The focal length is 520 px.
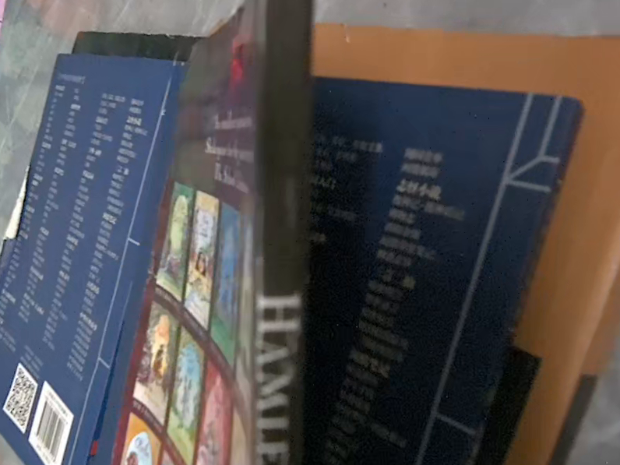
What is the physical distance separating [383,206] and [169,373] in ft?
0.24

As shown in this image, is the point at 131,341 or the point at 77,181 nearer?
the point at 131,341

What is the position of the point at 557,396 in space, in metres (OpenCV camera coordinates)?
(0.050, 0.032, 0.112)

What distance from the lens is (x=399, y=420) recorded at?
122 millimetres

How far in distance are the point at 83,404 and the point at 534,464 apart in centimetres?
17.4

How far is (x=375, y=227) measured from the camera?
0.450 feet

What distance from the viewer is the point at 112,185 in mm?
223

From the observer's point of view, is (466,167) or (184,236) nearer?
(466,167)

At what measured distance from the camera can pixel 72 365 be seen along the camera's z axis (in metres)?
0.22

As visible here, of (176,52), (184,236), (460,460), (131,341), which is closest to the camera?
(460,460)

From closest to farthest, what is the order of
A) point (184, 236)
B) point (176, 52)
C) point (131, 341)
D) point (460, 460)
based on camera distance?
point (460, 460), point (184, 236), point (131, 341), point (176, 52)

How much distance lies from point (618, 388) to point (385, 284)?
52mm

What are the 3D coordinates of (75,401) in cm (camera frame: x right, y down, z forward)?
(-10.2, 6.8, 21.3)

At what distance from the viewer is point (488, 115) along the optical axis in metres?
0.13

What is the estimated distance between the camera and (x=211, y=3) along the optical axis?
0.24 meters

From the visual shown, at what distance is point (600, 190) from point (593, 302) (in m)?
0.02

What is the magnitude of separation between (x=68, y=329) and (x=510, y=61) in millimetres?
201

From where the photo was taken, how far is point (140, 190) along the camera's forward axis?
0.21 m

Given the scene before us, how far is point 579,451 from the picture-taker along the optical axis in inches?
4.68

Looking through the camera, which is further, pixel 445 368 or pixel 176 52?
pixel 176 52

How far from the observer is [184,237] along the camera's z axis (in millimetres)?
147

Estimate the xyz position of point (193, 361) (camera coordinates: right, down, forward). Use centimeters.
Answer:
(-3.0, 3.1, 13.0)

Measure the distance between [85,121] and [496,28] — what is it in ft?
0.61
